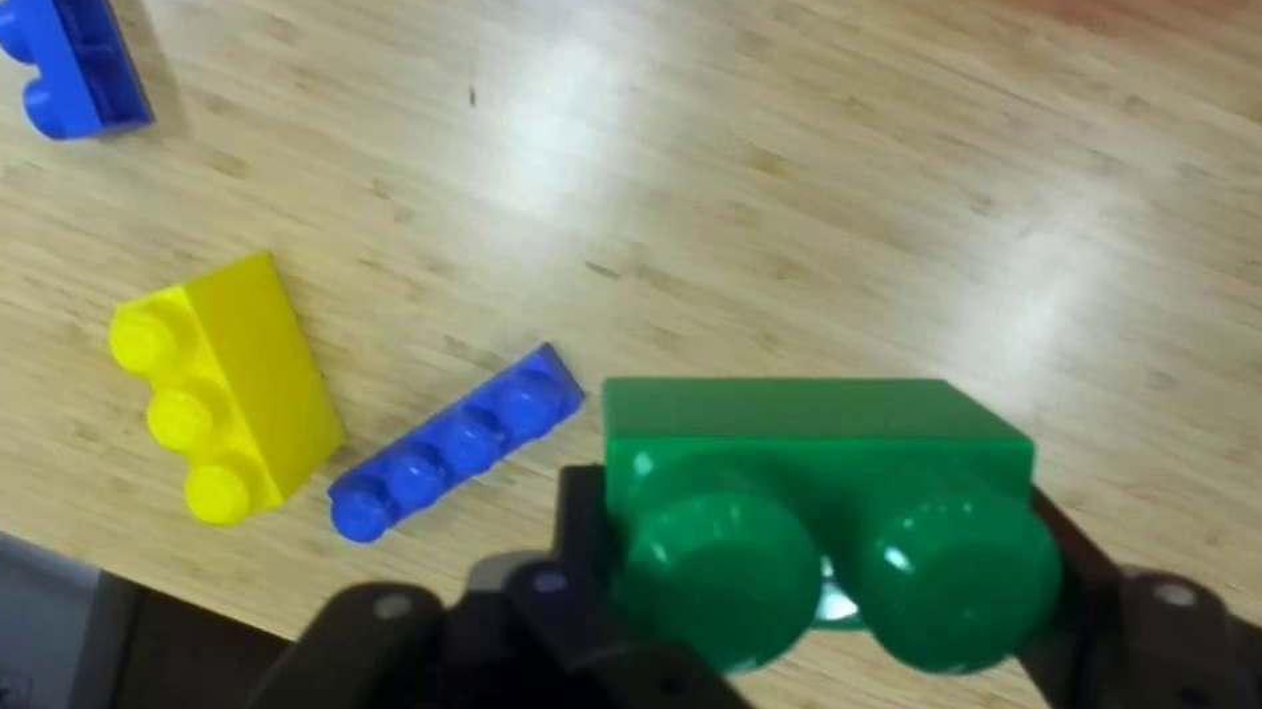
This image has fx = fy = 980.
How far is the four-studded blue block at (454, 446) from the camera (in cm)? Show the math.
Physical size: about 13.0 cm
Edge pixels: (334, 525), (569, 372)
Size in the image = sqrt((569 - 334)^2 + (525 - 372)^2) = 280 px
Depth = focal length * physical size / size in the image = 980 * 13.0 / 280 = 45.5 cm
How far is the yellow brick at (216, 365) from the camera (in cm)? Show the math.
Physical size: about 9.5 cm
Edge pixels: (182, 284), (276, 505)
Size in the image = sqrt((276 - 182)^2 + (505 - 284)^2) = 240 px
Depth = focal length * physical size / size in the image = 980 * 9.5 / 240 = 38.8 cm
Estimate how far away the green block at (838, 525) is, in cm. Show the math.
Physical size: about 5.8 cm
Edge pixels: (612, 524), (1042, 526)
Size in the image = sqrt((1042 - 612)^2 + (526 - 524)^2) = 430 px
Depth = focal length * physical size / size in the image = 980 * 5.8 / 430 = 13.2 cm
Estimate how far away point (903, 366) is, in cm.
43.7
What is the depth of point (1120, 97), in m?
0.390
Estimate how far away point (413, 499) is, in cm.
44.3
